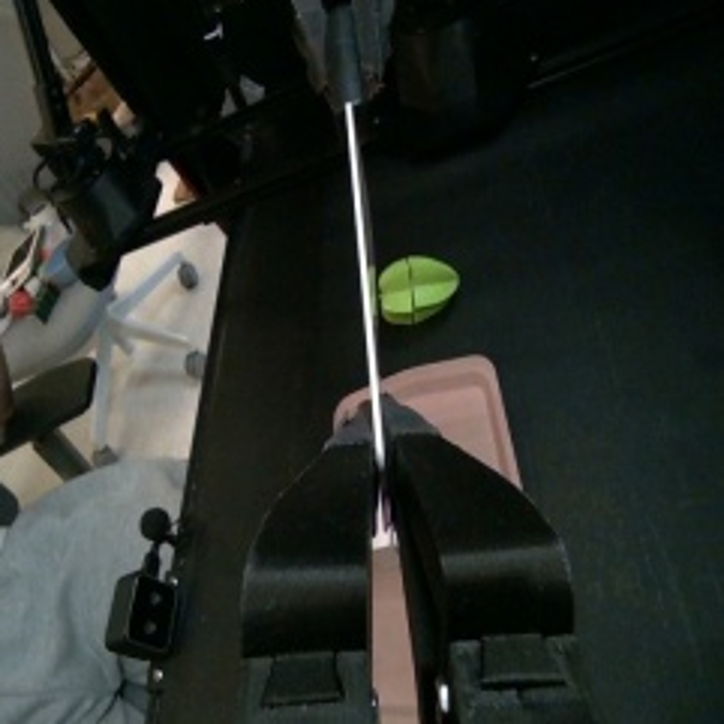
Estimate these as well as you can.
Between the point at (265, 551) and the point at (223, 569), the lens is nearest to the point at (265, 551).
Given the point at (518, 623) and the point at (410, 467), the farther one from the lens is the point at (410, 467).
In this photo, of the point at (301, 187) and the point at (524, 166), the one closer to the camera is the point at (524, 166).
